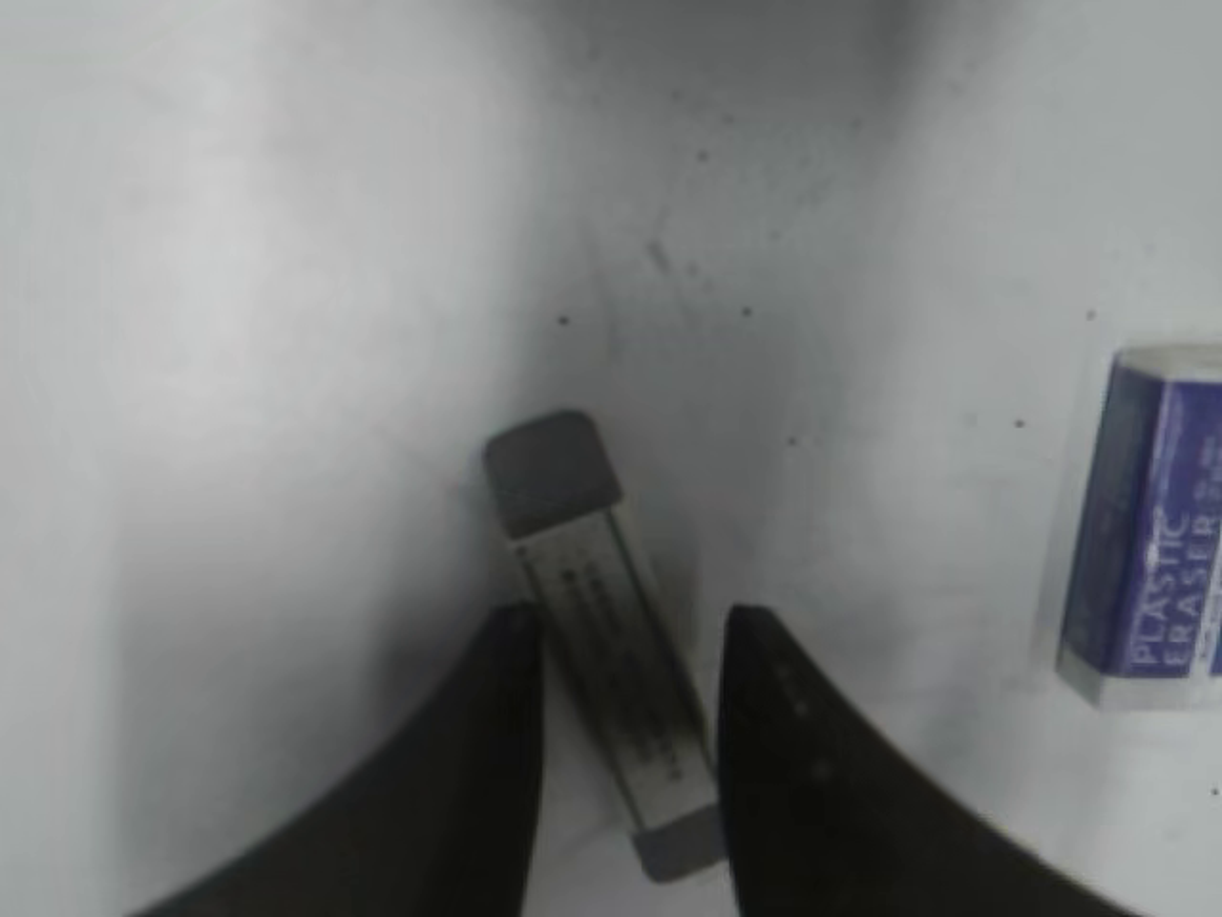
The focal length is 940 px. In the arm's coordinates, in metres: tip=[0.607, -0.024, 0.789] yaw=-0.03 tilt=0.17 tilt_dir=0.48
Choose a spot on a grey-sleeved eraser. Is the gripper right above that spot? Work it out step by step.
Grey-sleeved eraser: pixel (602, 640)
Where the gripper would land: (623, 668)
Offset right in the picture: about -0.003 m
Offset up in the picture: about 0.005 m
Picture right, in the arm's axes = (cos(yaw), sin(yaw)) = (cos(-0.03), sin(-0.03)) = (1.000, -0.030)
Picture up, in the arm's axes = (-sin(yaw), cos(yaw)) = (0.030, 1.000)
Move = offset right * picture right + offset up * picture up = -0.003 * (1.000, -0.030) + 0.005 * (0.030, 1.000) = (-0.003, 0.005) m
New position = tip + move = (0.607, -0.024) + (-0.003, 0.005) = (0.604, -0.019) m
Distance to move = sqrt((-0.003)^2 + 0.005^2) = 0.006 m
Lined up (within 0.02 m)? 0.006 < 0.02, so yes
